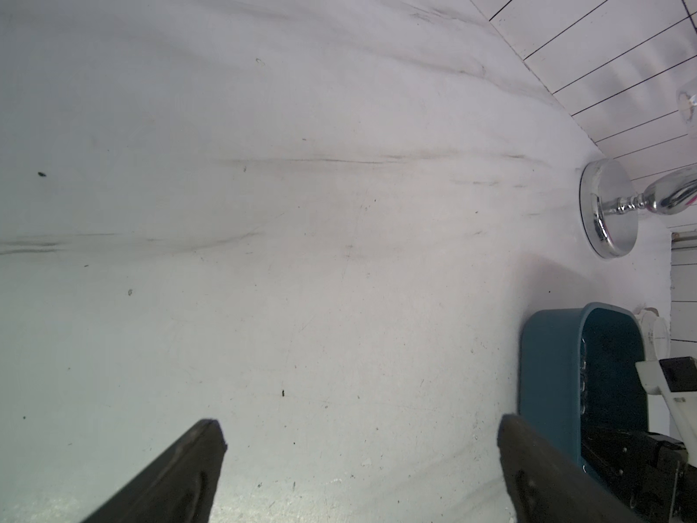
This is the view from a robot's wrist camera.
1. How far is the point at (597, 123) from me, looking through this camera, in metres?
The depth is 0.454 metres.
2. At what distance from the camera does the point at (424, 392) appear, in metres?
It's roughly 0.268 metres from the lens.
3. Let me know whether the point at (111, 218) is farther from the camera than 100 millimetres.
Yes
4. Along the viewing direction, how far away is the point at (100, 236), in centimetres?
The camera is 16.0 centimetres from the point at (100, 236).
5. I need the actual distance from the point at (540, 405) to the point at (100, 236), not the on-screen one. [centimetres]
That's roughly 39.8 centimetres.
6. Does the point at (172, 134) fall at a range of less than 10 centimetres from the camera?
No
